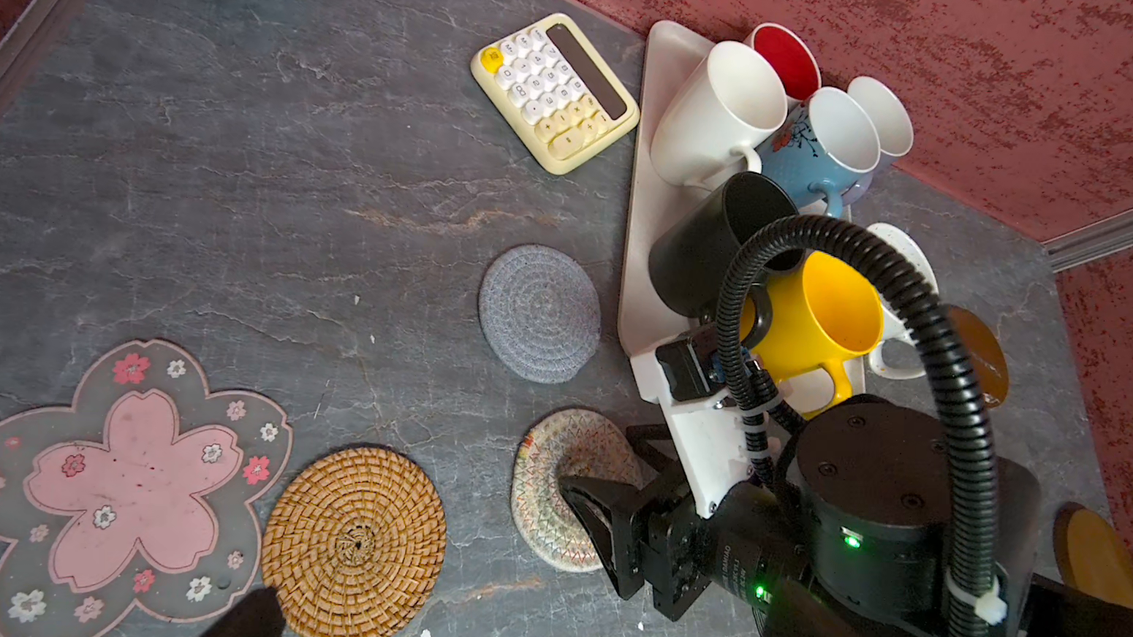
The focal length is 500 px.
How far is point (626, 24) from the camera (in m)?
0.565
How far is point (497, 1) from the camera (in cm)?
48.6
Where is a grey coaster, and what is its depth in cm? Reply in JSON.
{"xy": [541, 321], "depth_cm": 39.4}
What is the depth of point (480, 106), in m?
0.443
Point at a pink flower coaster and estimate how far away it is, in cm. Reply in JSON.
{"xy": [117, 485], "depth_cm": 27.7}
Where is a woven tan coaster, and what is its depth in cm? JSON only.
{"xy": [356, 527], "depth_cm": 31.0}
